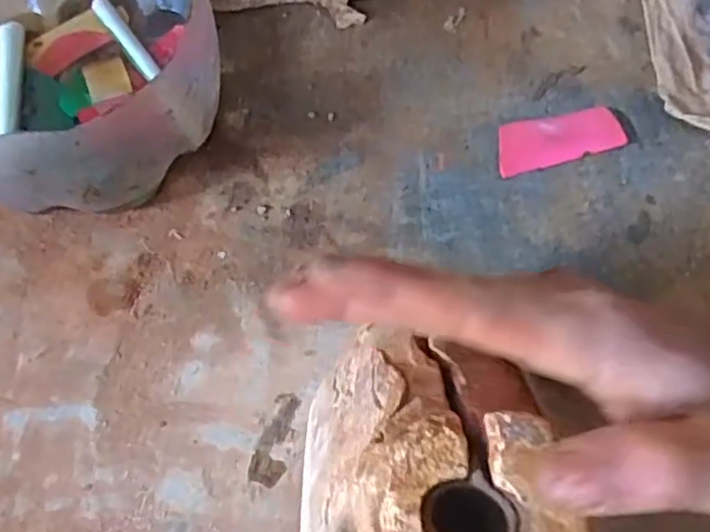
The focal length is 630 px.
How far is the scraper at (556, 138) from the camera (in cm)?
53.7
